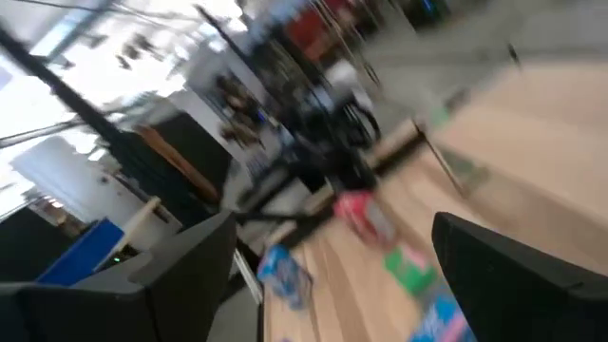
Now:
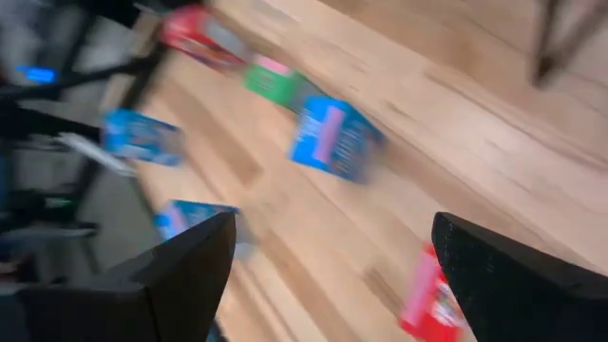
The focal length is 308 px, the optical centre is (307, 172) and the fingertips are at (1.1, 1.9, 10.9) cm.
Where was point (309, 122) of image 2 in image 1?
[434, 315]
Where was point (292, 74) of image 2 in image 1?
[428, 270]
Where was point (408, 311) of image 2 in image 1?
out of view
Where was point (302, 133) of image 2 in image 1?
[425, 327]
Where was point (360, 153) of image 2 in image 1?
out of view
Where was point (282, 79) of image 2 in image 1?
[418, 271]
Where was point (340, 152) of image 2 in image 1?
out of view
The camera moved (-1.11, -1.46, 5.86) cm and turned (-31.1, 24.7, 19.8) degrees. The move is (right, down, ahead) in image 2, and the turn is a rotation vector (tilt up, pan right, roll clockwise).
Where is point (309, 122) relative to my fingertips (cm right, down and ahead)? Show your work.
Match in image 1: (434, 315)
Lens distortion: small, but the shift is too small to rely on once the turn is undone
Depth ≈ 31.3 cm
Right of the camera = (x − centre x) × depth / focal length = (309 − 307) × 31.3 / 308 = 0.2 cm
Down from the camera = (y − centre y) × depth / focal length = (122 − 172) × 31.3 / 308 = -5.1 cm
Offset = (right, down, depth) − fingertips = (0.2, -5.1, 31.3) − (1.1, 1.9, 10.9) = (-0.9, -7.0, 20.4) cm
Between the fingers? no
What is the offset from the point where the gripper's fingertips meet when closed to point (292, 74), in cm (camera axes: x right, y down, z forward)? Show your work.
Match in image 1: (428, 270)
Lens distortion: small
With the camera's turn undone = (428, 270) rotated by (31.1, -24.7, -19.8) degrees = (284, 77)
Parallax in x = 284 − 292 = -8 px, too small to triangulate
Depth ≈ 34.0 cm
Right of the camera = (x − centre x) × depth / focal length = (292 − 307) × 34.0 / 308 = -1.7 cm
Down from the camera = (y − centre y) × depth / focal length = (74 − 172) × 34.0 / 308 = -10.8 cm
Offset = (right, down, depth) − fingertips = (-1.7, -10.8, 34.0) − (1.1, 1.9, 10.9) = (-2.8, -12.7, 23.1) cm
Between the fingers? no
